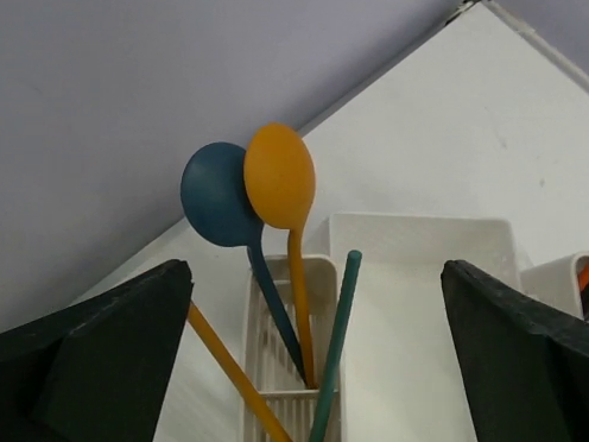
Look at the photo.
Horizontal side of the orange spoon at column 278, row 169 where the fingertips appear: right
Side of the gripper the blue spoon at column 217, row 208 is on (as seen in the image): left
